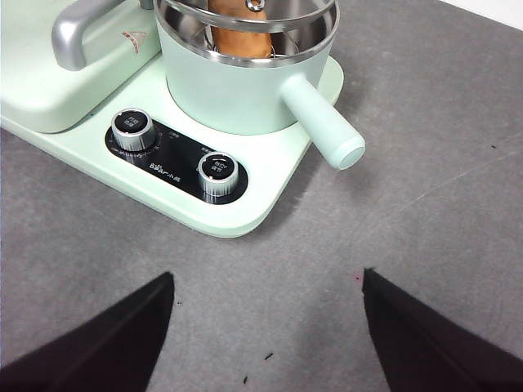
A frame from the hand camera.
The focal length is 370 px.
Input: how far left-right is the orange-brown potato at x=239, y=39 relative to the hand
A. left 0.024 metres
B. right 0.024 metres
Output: A
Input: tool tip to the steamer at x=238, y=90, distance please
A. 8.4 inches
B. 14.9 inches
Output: A
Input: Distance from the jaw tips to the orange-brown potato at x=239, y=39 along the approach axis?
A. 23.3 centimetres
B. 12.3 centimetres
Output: A
